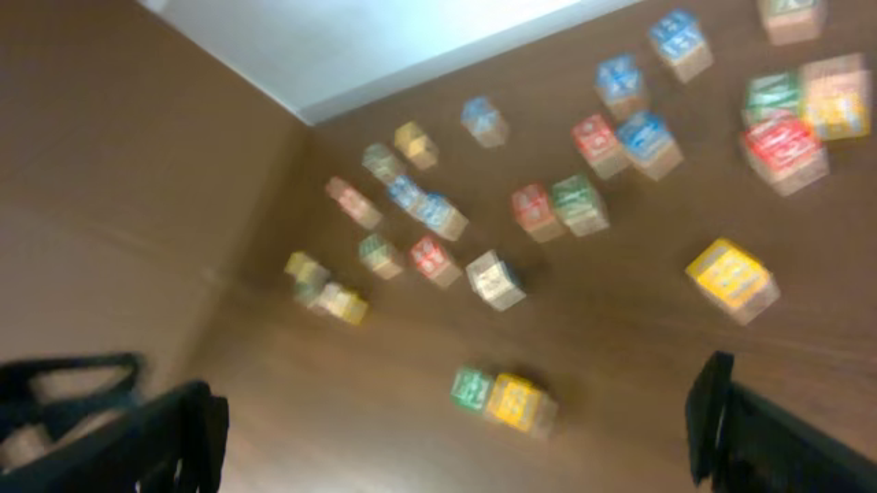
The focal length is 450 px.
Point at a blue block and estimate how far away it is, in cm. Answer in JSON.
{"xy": [644, 134], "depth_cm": 36.5}
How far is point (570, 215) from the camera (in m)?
0.396
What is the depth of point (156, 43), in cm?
87.9
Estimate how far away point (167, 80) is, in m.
0.889
